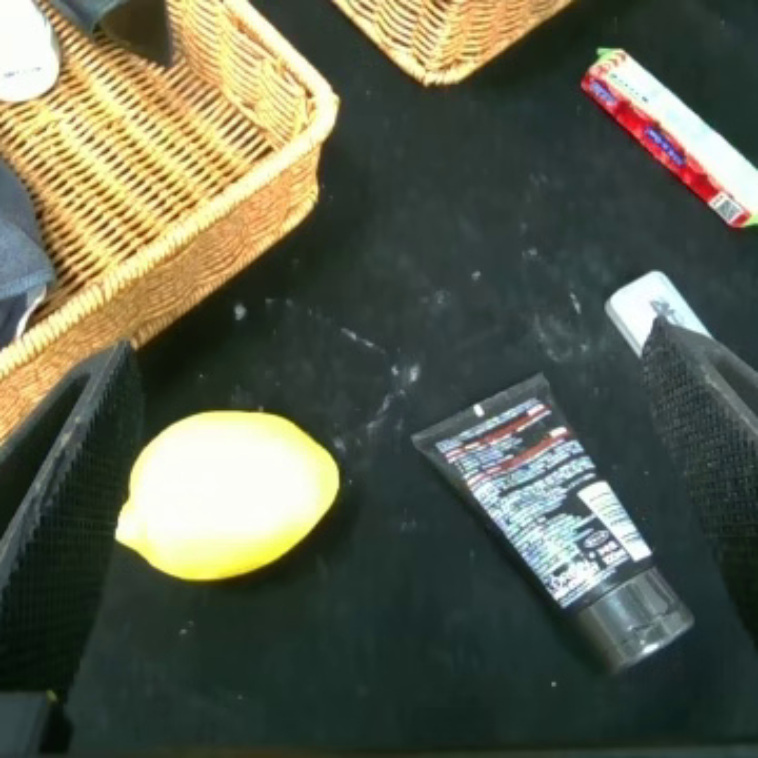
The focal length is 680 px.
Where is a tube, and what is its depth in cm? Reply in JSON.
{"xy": [506, 451], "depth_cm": 31.5}
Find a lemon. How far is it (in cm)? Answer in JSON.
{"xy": [234, 481], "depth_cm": 25.5}
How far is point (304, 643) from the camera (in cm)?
28.9
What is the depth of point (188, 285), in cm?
31.2
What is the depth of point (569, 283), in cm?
36.7
